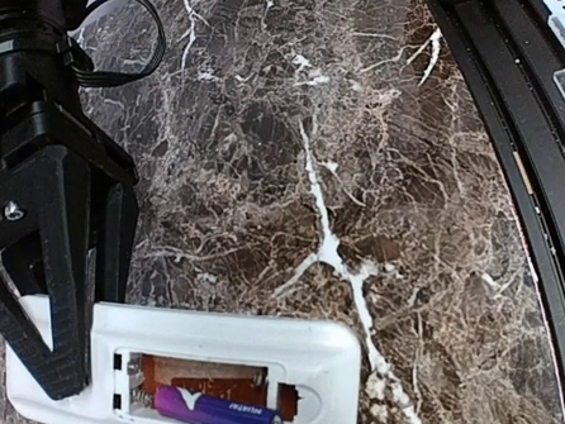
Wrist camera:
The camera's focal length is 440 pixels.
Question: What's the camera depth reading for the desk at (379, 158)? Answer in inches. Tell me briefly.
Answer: About 10.6 inches from the camera.

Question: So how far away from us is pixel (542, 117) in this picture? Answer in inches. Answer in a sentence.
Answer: The depth is 9.2 inches.

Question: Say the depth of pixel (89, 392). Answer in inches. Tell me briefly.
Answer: Looks like 5.0 inches.

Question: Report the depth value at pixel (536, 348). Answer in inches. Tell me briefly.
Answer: Roughly 7.4 inches.

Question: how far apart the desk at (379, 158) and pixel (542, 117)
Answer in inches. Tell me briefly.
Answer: Around 4.3 inches, point to point.

